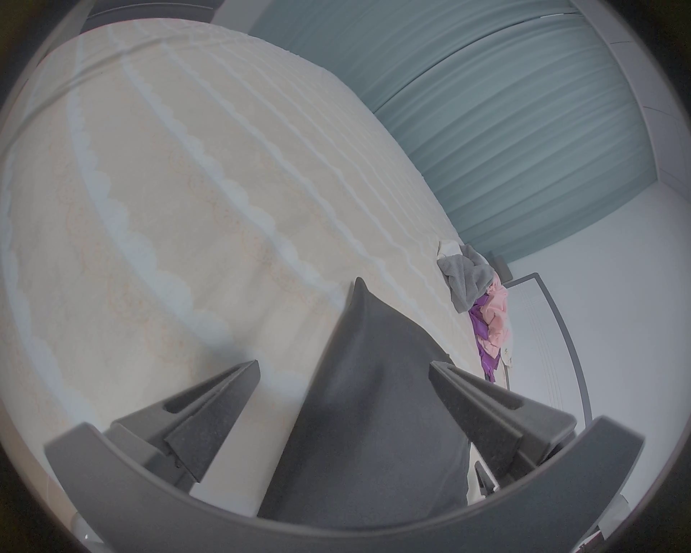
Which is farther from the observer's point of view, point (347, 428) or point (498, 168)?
point (498, 168)

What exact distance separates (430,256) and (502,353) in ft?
2.927

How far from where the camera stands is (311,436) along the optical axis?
8.4 cm

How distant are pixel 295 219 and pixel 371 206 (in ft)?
0.499

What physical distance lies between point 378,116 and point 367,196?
1381 millimetres

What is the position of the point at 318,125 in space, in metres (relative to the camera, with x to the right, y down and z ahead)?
(-0.044, -0.259, 0.263)

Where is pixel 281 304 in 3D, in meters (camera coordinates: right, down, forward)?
(-0.041, 0.018, 0.116)

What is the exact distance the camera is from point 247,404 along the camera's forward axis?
0.079m

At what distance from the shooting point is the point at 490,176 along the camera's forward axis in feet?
3.517

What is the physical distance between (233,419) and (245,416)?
0.015 metres

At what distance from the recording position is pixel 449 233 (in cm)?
79.0

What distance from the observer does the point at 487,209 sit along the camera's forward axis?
1228 mm

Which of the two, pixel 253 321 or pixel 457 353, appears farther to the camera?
pixel 457 353

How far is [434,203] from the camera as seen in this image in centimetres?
83.1

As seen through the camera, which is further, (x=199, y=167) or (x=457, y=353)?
(x=457, y=353)

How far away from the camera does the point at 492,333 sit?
0.466m

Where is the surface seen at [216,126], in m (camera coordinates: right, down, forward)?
(-0.118, -0.139, 0.121)

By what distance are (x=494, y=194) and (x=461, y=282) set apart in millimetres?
1323

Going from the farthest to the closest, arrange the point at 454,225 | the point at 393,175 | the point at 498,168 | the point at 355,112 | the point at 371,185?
the point at 454,225
the point at 498,168
the point at 355,112
the point at 393,175
the point at 371,185

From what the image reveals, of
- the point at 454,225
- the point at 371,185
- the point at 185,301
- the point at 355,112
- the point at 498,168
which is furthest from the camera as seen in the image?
the point at 454,225

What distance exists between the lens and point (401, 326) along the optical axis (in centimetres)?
18.0

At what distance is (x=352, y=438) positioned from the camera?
3.80 inches

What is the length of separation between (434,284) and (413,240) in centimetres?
9.5
